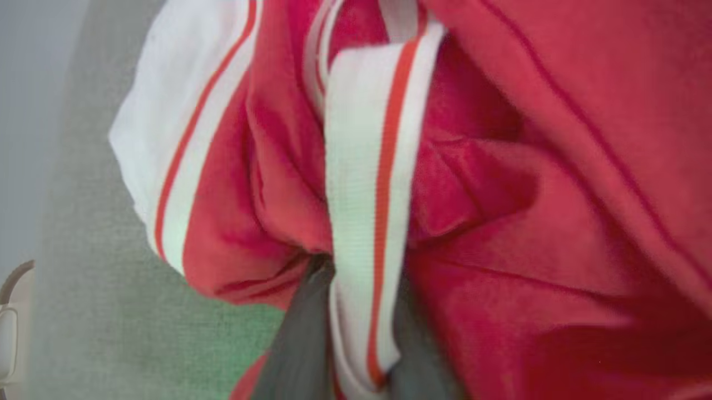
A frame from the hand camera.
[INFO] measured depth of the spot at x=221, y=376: 5.1in.
